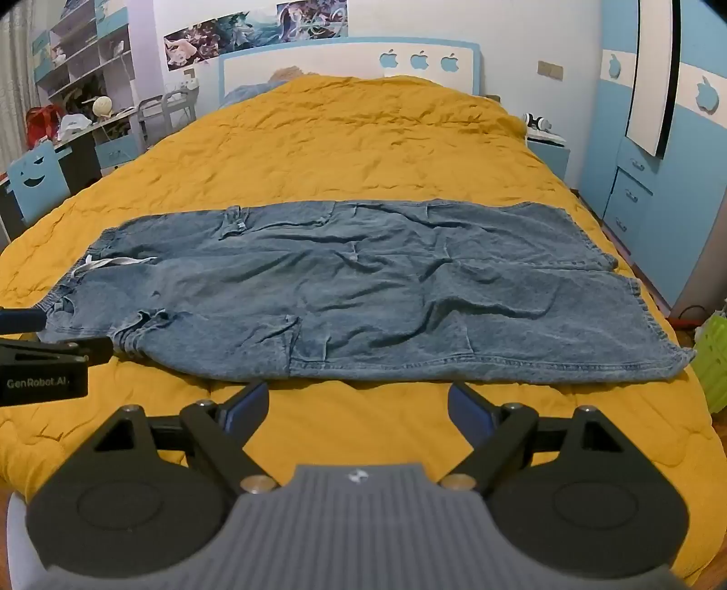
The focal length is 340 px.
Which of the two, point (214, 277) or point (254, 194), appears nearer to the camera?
point (214, 277)

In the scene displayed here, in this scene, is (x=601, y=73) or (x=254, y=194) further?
(x=601, y=73)

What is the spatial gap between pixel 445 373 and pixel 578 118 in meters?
2.183

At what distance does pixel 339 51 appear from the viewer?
1.545m

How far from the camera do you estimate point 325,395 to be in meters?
0.305

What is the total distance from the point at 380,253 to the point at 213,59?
6.892 ft

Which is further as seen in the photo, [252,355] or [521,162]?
[521,162]

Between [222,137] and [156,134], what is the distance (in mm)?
1063

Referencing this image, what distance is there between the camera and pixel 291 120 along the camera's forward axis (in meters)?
1.212

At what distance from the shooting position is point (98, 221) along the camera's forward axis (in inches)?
26.98

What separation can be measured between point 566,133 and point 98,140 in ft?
10.073

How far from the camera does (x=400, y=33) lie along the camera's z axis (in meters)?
1.457

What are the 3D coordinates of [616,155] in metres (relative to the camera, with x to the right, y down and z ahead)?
(1.430, -0.850, 1.385)

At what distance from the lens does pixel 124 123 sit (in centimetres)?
153.8

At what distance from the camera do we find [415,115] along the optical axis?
3.961 feet

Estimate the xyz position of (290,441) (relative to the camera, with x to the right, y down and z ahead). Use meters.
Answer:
(-0.061, 0.115, 0.268)

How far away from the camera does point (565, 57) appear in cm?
134.3

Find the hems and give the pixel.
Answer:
(636,300)
